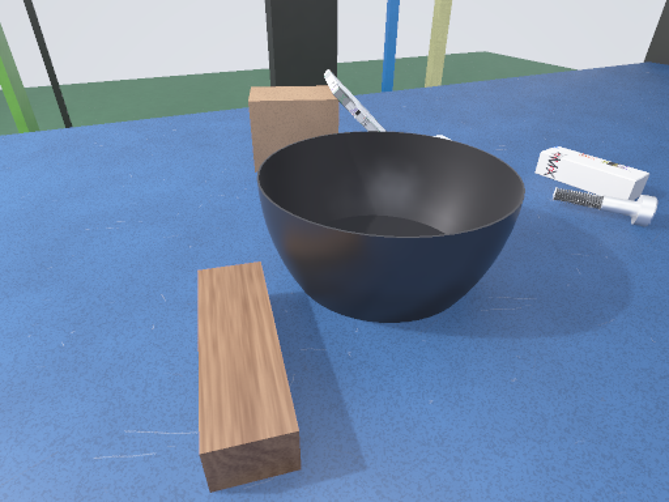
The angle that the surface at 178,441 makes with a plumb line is 90 deg.
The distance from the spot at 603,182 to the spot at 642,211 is 5.8 cm.
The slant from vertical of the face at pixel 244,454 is 0 deg.
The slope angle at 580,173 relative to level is 90 deg.
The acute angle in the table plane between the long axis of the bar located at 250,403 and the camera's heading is 16 deg.
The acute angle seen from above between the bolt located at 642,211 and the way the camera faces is 63 deg.
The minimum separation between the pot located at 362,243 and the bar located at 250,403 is 1.1 cm.
